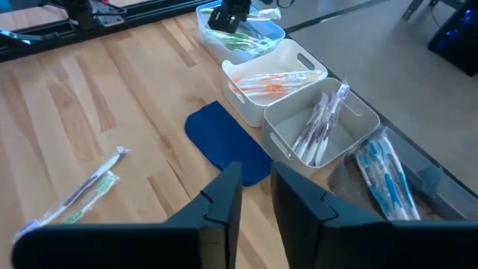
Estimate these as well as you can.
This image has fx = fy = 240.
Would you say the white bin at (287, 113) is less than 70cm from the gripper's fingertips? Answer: yes
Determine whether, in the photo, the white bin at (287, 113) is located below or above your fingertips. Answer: above
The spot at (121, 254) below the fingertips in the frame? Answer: yes
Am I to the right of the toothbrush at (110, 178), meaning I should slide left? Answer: yes
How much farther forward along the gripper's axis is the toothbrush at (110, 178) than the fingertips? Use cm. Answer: 24.9cm
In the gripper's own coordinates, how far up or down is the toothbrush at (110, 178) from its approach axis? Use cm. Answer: down: 15.6cm
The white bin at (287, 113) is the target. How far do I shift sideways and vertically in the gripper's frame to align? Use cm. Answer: right: 9.1cm / down: 8.2cm
